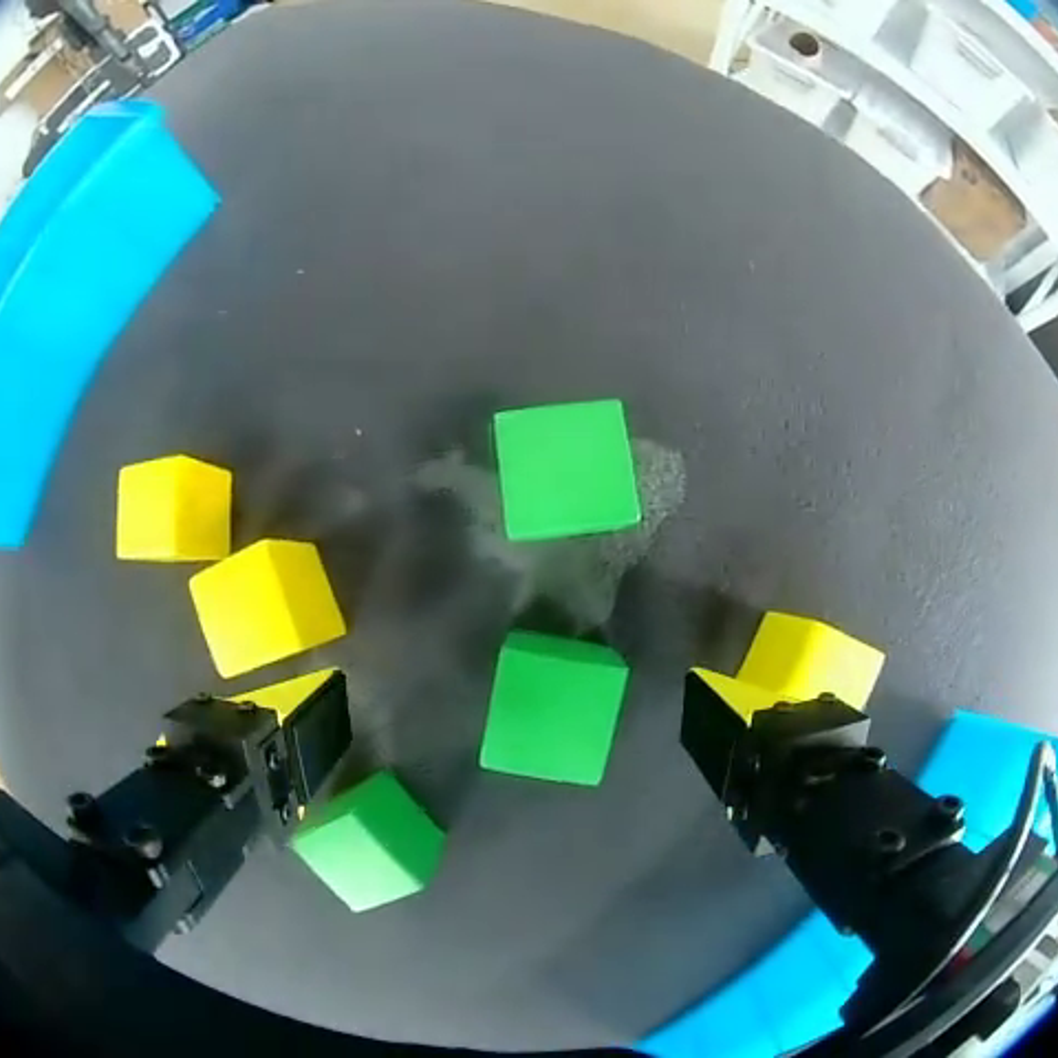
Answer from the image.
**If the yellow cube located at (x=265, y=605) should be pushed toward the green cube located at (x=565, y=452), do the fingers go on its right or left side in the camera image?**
left

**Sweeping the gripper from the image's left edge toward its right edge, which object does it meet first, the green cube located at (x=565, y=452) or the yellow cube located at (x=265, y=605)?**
the yellow cube

